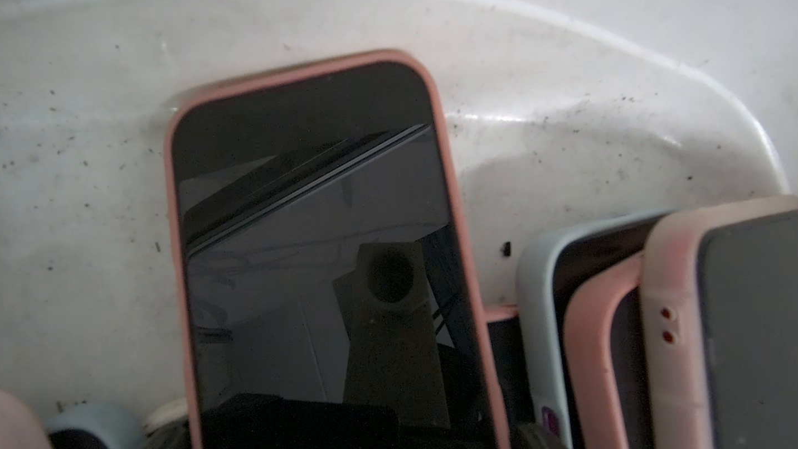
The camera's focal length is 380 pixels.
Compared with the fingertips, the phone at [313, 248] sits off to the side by one centimetre to the left.
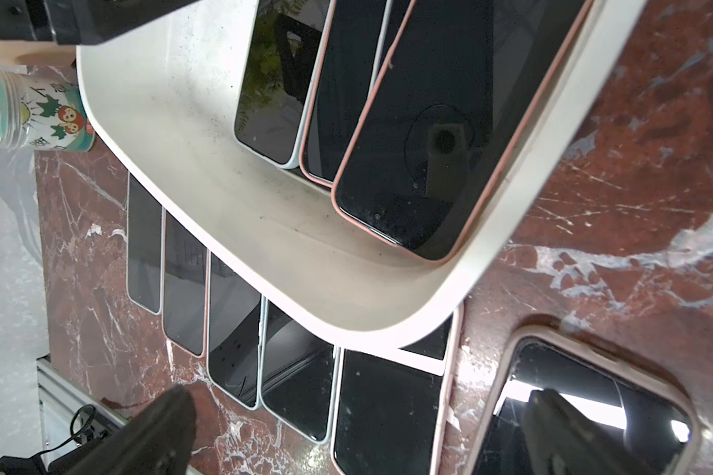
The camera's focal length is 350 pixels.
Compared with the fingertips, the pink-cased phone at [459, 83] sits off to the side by five centimetres to the right.
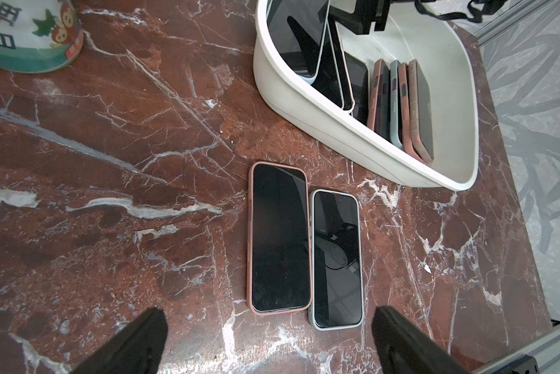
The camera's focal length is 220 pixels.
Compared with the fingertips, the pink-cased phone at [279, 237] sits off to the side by one centimetre to the right.
